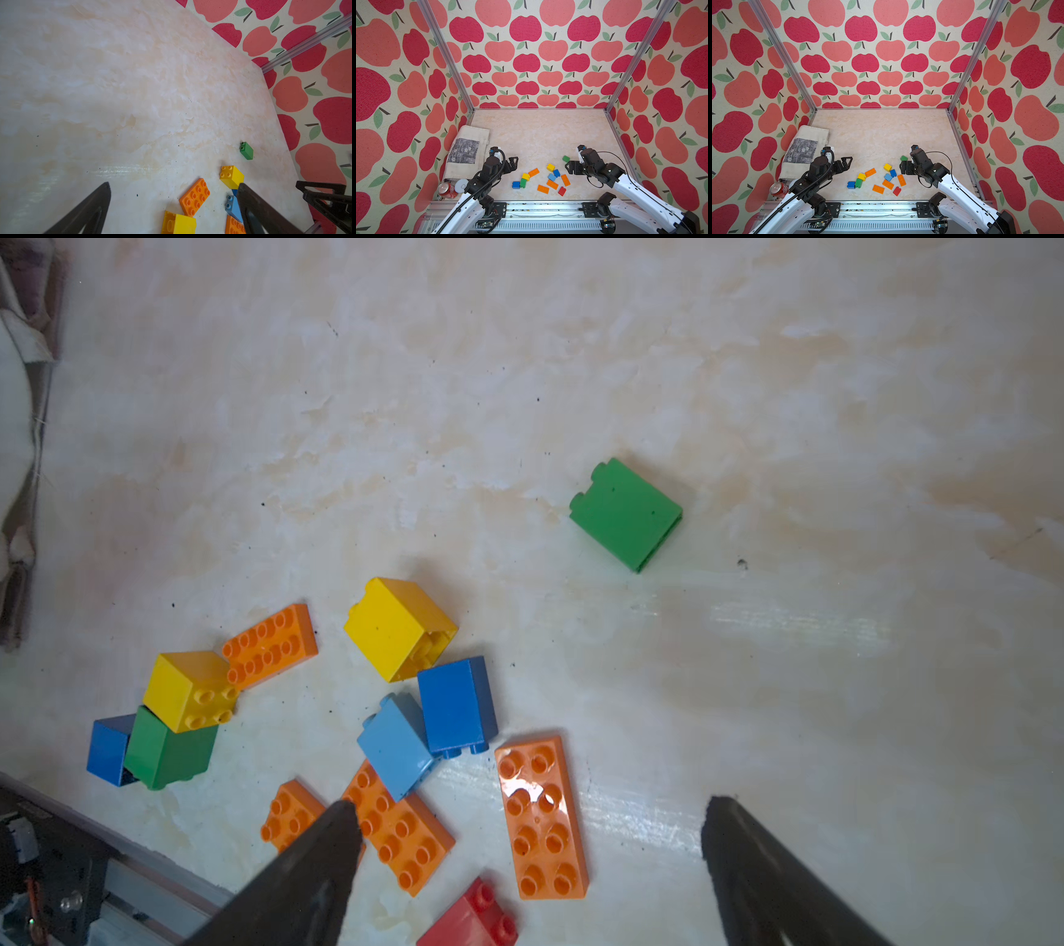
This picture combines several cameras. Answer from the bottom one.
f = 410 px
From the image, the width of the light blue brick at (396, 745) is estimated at 3.6 cm.
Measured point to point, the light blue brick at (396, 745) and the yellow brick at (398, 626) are 6.1 cm apart.
